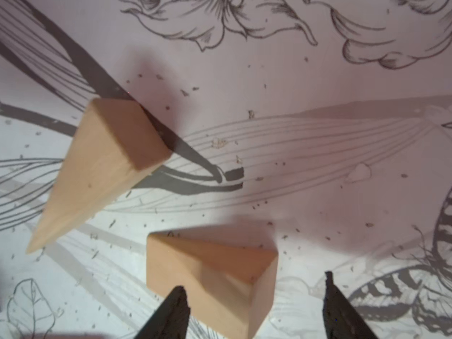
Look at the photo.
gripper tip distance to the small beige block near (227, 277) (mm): 14
